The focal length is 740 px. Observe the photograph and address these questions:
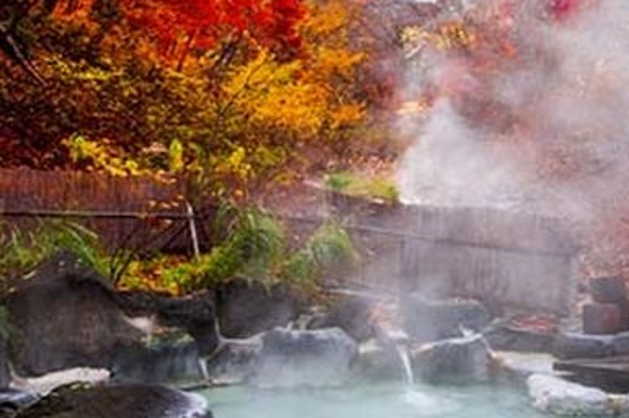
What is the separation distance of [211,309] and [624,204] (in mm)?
8278

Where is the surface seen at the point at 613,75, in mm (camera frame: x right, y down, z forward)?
(6925, -3114, 16461)

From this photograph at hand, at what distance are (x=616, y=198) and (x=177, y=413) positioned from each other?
36.2 ft

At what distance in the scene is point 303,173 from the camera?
15.8 metres

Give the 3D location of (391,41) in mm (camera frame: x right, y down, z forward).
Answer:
(2379, -5106, 22674)

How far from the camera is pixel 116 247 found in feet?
29.3

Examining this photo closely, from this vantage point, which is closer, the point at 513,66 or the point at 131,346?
the point at 131,346

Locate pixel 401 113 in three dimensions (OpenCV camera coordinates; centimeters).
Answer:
(242, -264, 2045)

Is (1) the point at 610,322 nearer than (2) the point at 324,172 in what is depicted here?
Yes

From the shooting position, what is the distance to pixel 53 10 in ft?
42.8

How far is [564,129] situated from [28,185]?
12.3 m

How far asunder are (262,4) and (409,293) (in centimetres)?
608

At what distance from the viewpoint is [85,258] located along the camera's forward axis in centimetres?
732

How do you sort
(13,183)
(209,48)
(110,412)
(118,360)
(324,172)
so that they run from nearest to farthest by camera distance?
(110,412) → (118,360) → (13,183) → (209,48) → (324,172)

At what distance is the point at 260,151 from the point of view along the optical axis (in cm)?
1093

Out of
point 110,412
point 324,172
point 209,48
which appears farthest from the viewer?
point 324,172

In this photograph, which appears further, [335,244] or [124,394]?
[335,244]

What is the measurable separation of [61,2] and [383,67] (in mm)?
10886

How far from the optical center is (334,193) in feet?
32.2

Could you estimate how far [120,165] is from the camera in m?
9.34

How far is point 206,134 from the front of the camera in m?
12.0

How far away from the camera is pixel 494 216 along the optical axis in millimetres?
8276

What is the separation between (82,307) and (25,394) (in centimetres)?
111
